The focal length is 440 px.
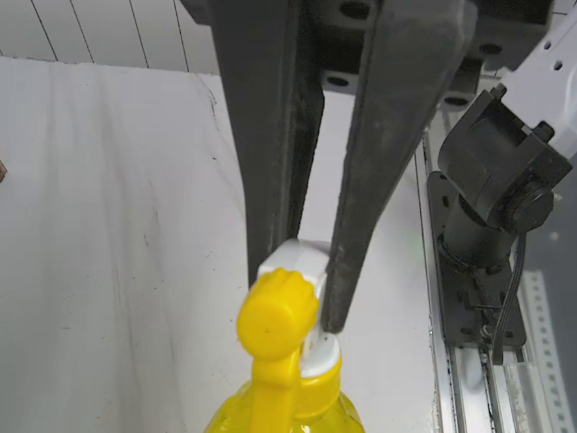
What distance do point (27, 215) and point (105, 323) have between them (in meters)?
0.14

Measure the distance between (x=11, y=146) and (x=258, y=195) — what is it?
1.558 ft

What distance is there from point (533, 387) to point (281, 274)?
337mm

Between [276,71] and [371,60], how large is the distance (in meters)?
0.02

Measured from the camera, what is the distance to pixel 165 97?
54.6 centimetres

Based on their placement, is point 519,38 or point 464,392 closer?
point 519,38

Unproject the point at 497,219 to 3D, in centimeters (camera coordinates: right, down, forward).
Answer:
(15.7, 0.4, 32.2)

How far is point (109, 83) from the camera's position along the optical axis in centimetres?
55.9

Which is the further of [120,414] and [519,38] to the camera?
[120,414]

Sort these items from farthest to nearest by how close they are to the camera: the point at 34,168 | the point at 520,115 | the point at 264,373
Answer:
1. the point at 34,168
2. the point at 520,115
3. the point at 264,373

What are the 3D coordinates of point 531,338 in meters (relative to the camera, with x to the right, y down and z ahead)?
(0.214, 0.102, 0.367)

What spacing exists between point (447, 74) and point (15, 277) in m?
0.41

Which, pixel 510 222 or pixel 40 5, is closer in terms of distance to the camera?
pixel 510 222

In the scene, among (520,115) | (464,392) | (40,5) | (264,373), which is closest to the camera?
(264,373)

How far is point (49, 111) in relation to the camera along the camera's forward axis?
1.712 ft

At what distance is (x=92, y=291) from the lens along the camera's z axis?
380 millimetres

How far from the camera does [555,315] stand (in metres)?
0.38

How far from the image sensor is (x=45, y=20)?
2.006 feet

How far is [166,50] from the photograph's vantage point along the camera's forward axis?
62.9 cm

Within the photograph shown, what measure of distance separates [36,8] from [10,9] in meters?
0.03

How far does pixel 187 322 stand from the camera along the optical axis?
36.4 cm

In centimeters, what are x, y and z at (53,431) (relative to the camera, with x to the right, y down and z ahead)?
(-16.8, 14.5, 30.8)

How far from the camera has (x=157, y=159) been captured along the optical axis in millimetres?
481
